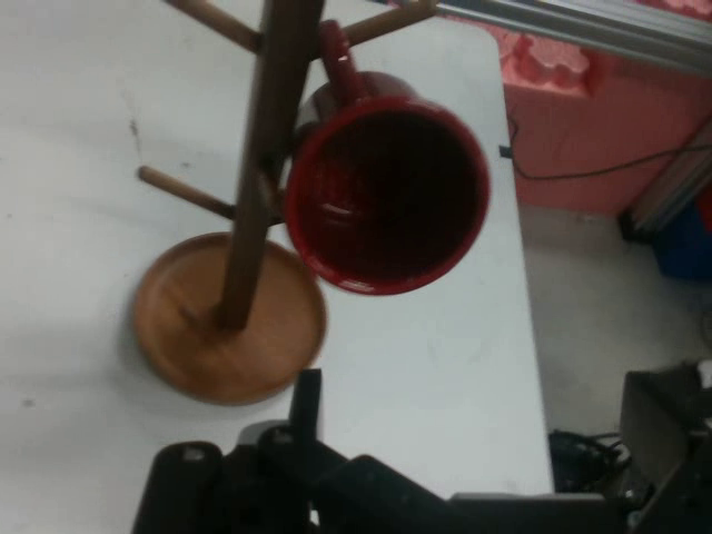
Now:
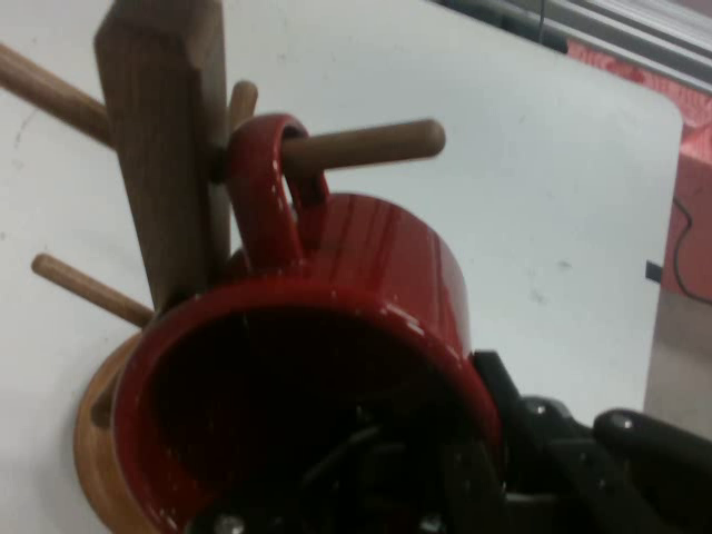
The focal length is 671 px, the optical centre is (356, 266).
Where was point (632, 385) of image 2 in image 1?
[511, 229]
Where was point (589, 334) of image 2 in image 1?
hidden
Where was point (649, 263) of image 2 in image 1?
[500, 146]
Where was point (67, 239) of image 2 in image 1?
[65, 207]
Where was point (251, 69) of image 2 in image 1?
[164, 53]
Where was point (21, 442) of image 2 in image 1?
[91, 355]
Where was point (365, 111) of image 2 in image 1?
hidden
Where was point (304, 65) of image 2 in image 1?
[205, 44]
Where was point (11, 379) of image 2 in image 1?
[64, 315]
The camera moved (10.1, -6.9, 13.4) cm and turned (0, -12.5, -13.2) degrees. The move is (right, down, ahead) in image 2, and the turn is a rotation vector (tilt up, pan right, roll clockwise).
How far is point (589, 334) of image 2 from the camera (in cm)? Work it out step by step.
In image 1: hidden, so can't triangulate
Depth by eye ≈ 50.5 cm
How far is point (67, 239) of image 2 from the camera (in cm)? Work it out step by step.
In image 1: (65, 207)
Lens distortion: small
With the camera's turn undone = (65, 207) rotated by (0, 12.5, 13.2) degrees = (244, 166)
Disparity in x = 244 - 67 = 177 px
Pixels from centre = 244 - 356 = -112 px
Depth = (focal length × move right - pixels from centre × move ahead) / disparity = (671 × 10.1 - (-112) × 13.4) / 177 = (6777.1 - (-1500.8)) / 177 = 8277.9 / 177 = 46.8 cm
